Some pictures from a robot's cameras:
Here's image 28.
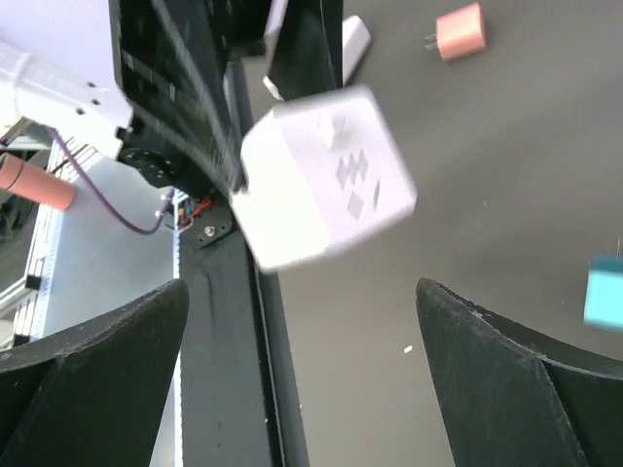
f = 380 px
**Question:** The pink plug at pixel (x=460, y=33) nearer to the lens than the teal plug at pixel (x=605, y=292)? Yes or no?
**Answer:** no

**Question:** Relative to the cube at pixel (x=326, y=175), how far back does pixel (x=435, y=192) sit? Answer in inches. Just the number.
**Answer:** 8.4

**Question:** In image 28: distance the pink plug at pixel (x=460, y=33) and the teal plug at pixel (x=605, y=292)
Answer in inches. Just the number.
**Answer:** 11.0

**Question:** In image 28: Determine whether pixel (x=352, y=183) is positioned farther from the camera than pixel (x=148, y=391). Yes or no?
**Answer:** yes

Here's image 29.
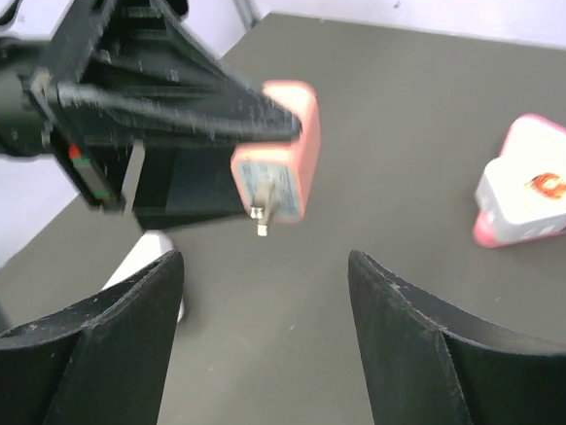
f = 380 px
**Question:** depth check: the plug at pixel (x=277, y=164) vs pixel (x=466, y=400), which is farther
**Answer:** plug at pixel (x=277, y=164)

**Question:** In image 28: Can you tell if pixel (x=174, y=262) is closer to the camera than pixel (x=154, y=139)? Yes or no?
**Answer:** no

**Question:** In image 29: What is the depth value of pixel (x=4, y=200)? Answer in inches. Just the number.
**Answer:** 24.0

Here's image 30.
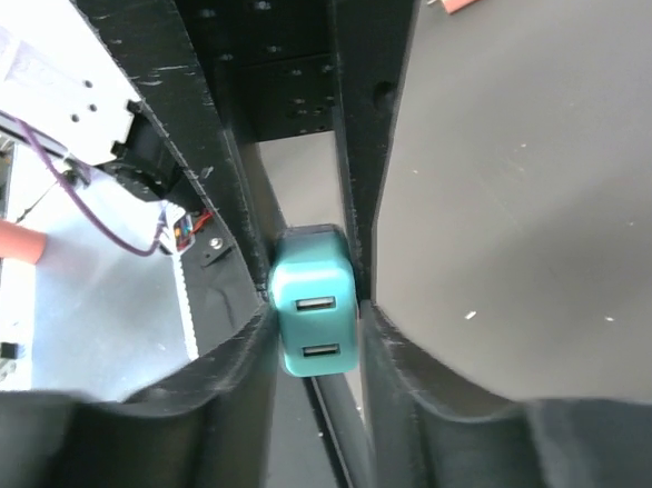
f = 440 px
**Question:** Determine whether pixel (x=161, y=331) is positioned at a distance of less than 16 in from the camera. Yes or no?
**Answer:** no

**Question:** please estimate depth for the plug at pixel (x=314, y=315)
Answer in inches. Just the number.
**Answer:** 5.4

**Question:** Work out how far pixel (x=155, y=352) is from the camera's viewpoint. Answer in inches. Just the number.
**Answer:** 20.2

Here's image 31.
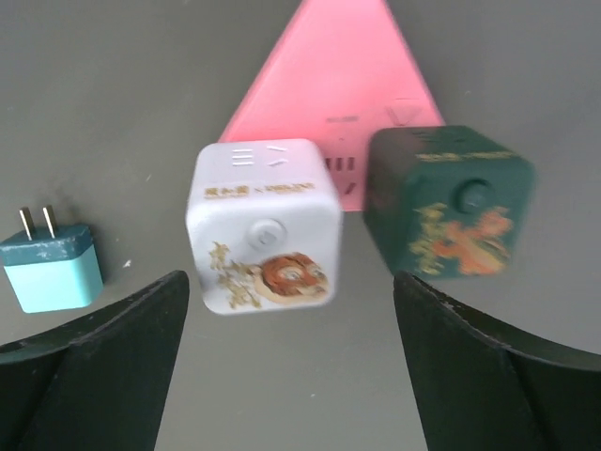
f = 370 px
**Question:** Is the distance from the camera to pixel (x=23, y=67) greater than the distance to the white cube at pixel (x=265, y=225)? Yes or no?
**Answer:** yes

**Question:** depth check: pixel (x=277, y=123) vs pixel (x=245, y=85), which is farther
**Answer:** pixel (x=245, y=85)

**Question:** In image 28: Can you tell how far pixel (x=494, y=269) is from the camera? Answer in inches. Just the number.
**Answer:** 12.2

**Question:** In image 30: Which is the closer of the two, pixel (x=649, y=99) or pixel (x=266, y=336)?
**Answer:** pixel (x=266, y=336)

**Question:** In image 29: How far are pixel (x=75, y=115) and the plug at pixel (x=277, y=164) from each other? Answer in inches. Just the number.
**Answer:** 2.8

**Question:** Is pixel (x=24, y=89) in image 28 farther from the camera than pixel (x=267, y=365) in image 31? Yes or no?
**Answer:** yes

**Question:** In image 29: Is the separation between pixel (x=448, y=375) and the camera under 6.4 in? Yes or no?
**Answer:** yes

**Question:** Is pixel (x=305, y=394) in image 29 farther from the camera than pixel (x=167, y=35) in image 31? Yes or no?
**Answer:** yes

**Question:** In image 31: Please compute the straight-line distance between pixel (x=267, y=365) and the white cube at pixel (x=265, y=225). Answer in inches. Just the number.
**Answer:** 6.8

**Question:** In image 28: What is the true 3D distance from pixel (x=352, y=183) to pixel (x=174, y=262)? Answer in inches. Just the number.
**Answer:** 17.3

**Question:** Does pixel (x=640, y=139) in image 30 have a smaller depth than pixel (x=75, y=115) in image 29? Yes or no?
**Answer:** no

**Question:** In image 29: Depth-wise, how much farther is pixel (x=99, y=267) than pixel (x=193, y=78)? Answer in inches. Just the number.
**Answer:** 14.4

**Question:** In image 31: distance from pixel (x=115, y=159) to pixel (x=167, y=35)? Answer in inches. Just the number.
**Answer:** 3.0

